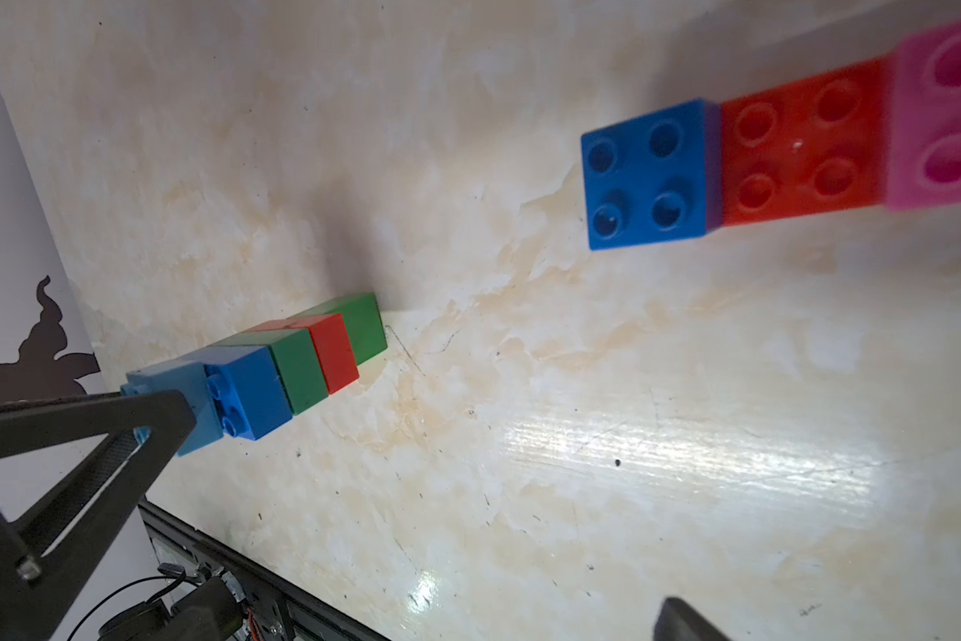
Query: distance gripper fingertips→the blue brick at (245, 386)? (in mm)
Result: That's about 126 mm.
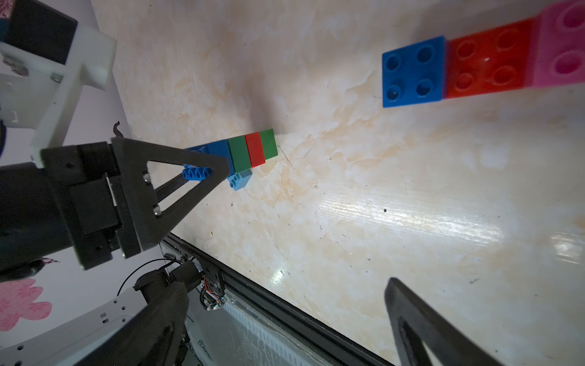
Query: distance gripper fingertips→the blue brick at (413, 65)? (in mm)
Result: That's about 136 mm.
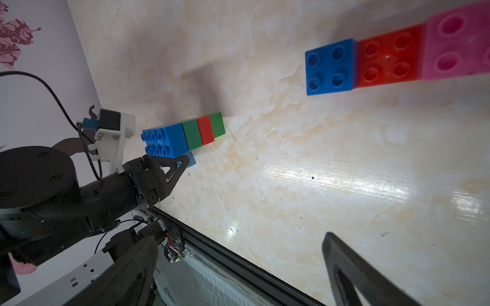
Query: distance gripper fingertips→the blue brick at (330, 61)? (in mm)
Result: That's about 129 mm.
